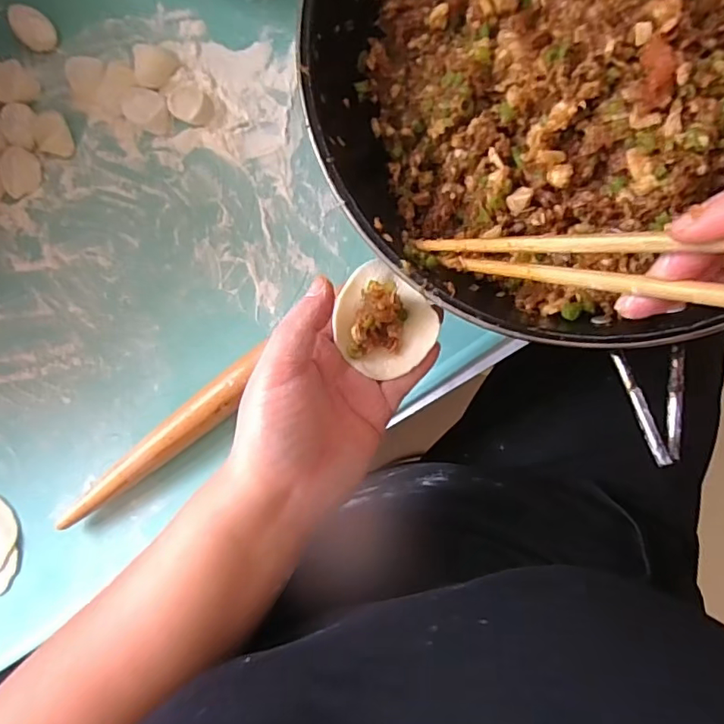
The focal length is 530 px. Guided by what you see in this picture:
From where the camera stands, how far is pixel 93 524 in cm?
39.6

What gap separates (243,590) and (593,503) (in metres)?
0.232

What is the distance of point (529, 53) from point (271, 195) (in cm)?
18.5

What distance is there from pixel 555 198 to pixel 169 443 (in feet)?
0.953

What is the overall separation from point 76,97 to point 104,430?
0.797 ft

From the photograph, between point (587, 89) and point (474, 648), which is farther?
point (587, 89)

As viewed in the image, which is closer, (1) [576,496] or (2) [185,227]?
(1) [576,496]

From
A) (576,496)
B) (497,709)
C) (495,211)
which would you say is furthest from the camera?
(576,496)

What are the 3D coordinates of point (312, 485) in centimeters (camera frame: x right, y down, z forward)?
(-2.3, 6.0, 24.9)

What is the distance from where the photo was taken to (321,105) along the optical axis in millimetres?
302

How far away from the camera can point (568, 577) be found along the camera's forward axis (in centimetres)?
20.6

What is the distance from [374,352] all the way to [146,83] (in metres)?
0.264

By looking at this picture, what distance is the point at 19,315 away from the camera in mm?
408

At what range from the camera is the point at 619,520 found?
0.327 metres

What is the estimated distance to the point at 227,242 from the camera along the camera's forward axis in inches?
15.30

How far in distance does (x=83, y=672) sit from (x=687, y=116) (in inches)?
15.16

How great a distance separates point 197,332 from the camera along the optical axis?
388mm

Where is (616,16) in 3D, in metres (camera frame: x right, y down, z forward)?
(0.130, -0.174, 0.281)

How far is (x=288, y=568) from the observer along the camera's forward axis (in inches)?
9.88

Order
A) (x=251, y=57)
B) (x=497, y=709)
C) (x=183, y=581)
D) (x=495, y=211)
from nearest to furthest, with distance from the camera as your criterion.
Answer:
1. (x=497, y=709)
2. (x=183, y=581)
3. (x=495, y=211)
4. (x=251, y=57)

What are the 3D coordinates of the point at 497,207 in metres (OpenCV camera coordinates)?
(0.078, -0.088, 0.312)

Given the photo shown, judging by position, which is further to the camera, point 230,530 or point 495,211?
point 495,211

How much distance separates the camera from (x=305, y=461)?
0.802ft
